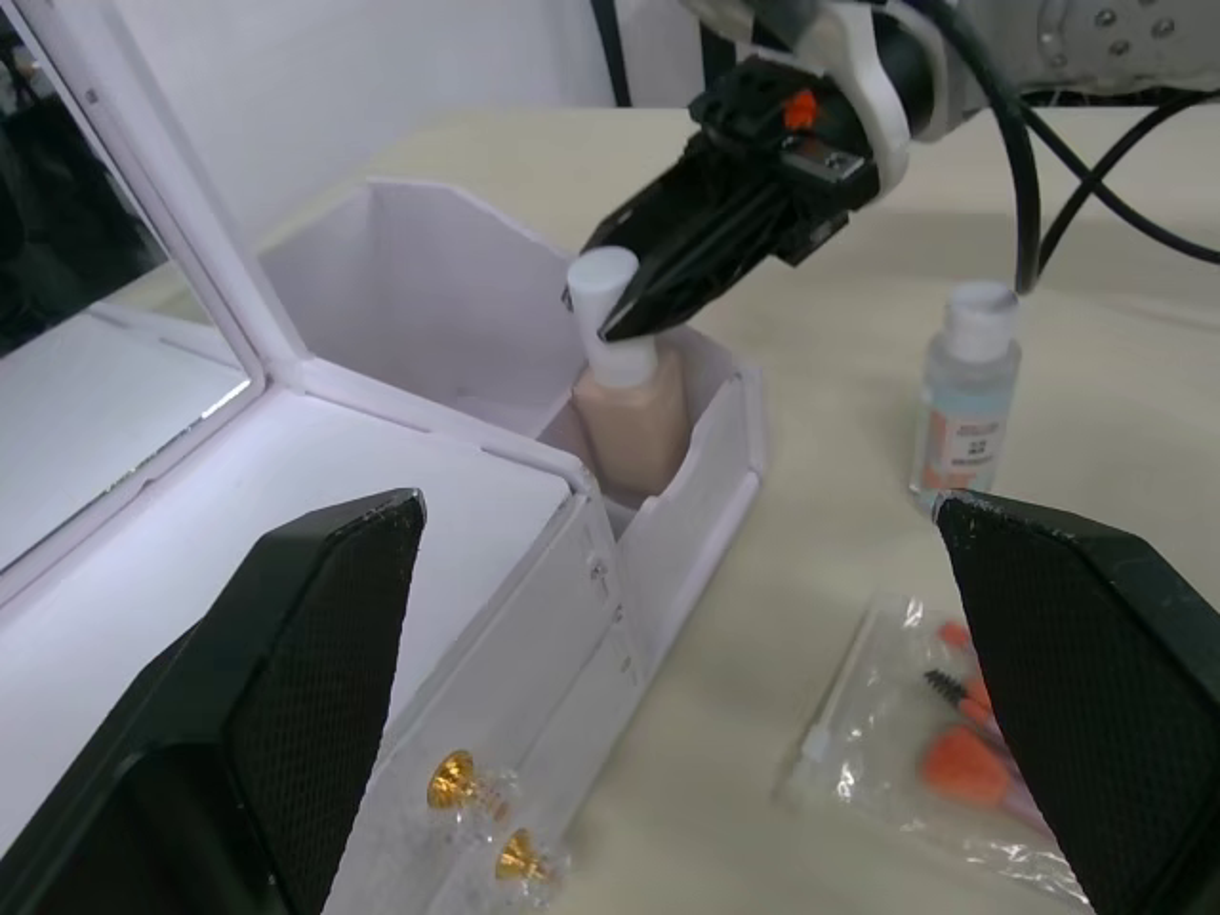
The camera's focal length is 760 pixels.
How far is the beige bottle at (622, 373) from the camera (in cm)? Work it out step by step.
Real size ~ 4.1 cm
Edge pixels: (577, 380), (681, 365)
Size in pixels = sqrt((681 - 577)**2 + (380 - 365)**2) = 105 px
Distance = focal length * real size / size in pixels = 760 * 4.1 / 105 = 29.7 cm
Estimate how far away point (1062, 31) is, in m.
0.230
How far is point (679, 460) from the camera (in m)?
0.310
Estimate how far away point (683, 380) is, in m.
0.309
